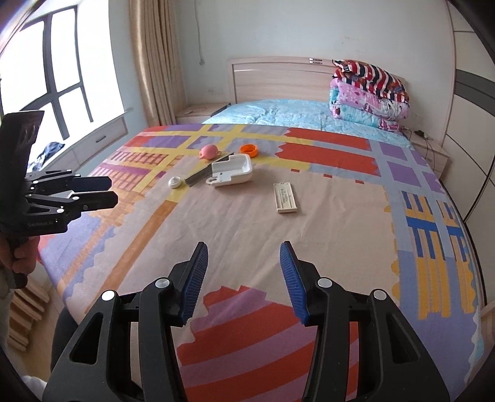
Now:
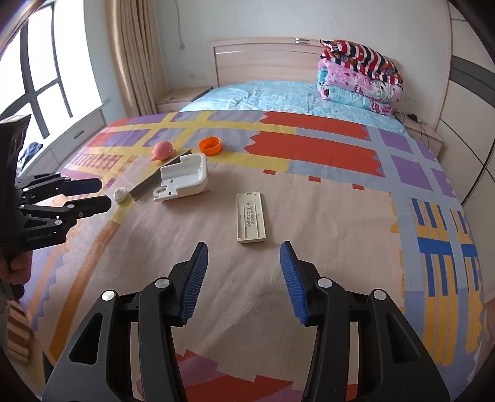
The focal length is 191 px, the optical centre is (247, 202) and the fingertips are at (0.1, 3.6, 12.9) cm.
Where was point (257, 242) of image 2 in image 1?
[290, 212]
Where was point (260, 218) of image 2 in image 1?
[291, 198]
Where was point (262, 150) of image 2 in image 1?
[288, 156]
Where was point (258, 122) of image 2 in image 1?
[283, 136]
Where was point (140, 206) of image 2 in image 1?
[195, 190]
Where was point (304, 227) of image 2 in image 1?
[322, 204]
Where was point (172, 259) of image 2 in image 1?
[228, 224]
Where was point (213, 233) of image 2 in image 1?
[258, 207]
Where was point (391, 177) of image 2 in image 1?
[385, 176]
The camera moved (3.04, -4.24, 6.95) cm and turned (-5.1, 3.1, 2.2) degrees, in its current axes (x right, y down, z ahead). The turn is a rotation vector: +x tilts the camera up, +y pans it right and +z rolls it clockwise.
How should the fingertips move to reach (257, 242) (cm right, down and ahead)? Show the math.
Same point in image 1: (290, 212)
Lens distortion: small
With the camera's turn undone = (290, 212) rotated by (5.1, -3.1, -2.2) degrees = (279, 194)
Disparity in y = 194 − 242 = -48 px
Pixels from centre = 194 − 202 = -8 px
Depth = (focal length × move down − pixels from centre × move ahead) / disparity = (191 × (-4.24) − (-8) × 6.95) / (-48) = (-809.84 − (-55.6)) / (-48) = -754.24 / (-48) = 15.7 cm
Right of the camera = (x − centre x) × depth / focal length = (257 − 247) × 15.7 / 191 = 0.8 cm
Down from the camera = (y − centre y) × depth / focal length = (242 − 202) × 15.7 / 191 = 3.3 cm
From the fingertips = (right, down, depth) − fingertips = (0.8, 3.3, 15.7) − (0.1, 3.6, 12.9) = (0.7, -0.3, 2.8) cm
Would the fingertips close on that exact spot? no
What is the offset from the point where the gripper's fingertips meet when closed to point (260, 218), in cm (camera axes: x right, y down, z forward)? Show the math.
Same point in image 1: (291, 198)
Lens distortion: small
With the camera's turn undone = (291, 198) rotated by (5.1, -3.1, -2.2) degrees = (280, 180)
Disparity in y = 180 − 218 = -38 px
Pixels from centre = 180 − 202 = -22 px
Depth = (focal length × move down − pixels from centre × move ahead) / disparity = (191 × (-4.24) − (-22) × 6.95) / (-38) = (-809.84 − (-152.9)) / (-38) = -656.94 / (-38) = 17.3 cm
Right of the camera = (x − centre x) × depth / focal length = (260 − 247) × 17.3 / 191 = 1.2 cm
Down from the camera = (y − centre y) × depth / focal length = (218 − 202) × 17.3 / 191 = 1.4 cm
From the fingertips = (right, down, depth) − fingertips = (1.2, 1.4, 17.3) − (0.1, 3.6, 12.9) = (1.1, -2.2, 4.4) cm
Would the fingertips close on that exact spot? no
